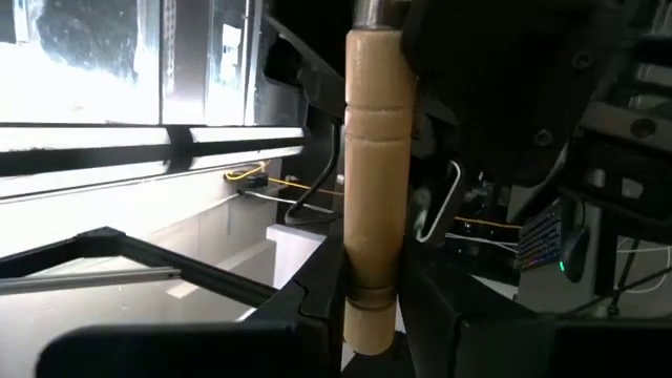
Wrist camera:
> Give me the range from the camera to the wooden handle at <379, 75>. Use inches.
Its depth is about 3.1 in.
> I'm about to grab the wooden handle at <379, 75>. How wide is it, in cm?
Roughly 1.7 cm.
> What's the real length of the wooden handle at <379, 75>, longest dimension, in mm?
Estimated 87 mm.
